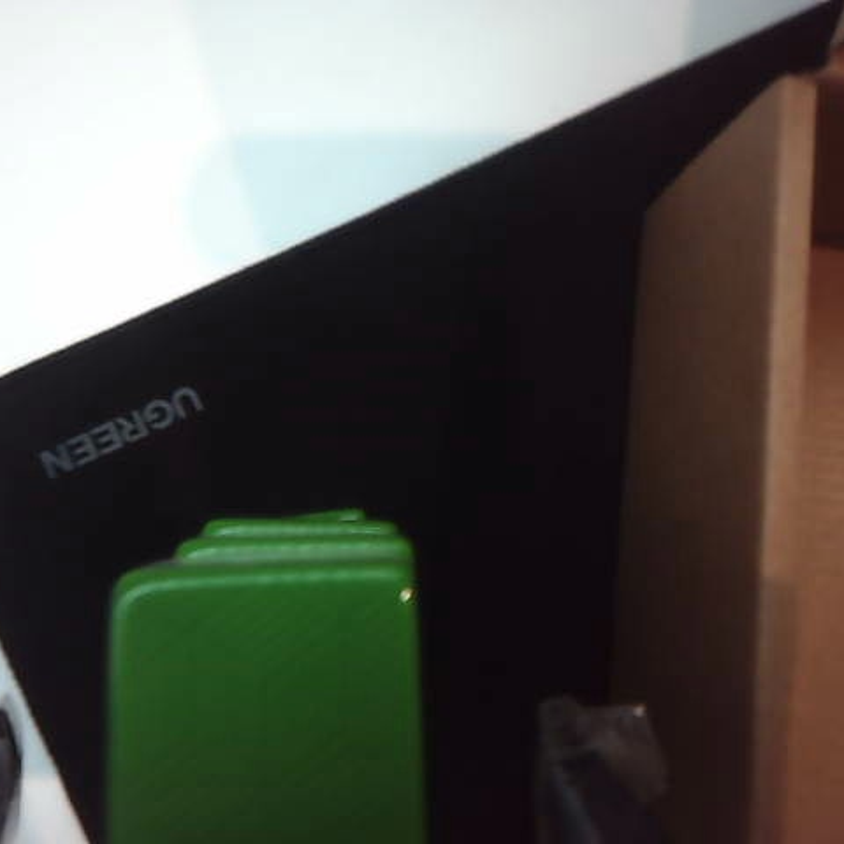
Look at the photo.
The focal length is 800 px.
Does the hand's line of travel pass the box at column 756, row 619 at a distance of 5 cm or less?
No.
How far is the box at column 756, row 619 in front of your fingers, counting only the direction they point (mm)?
23
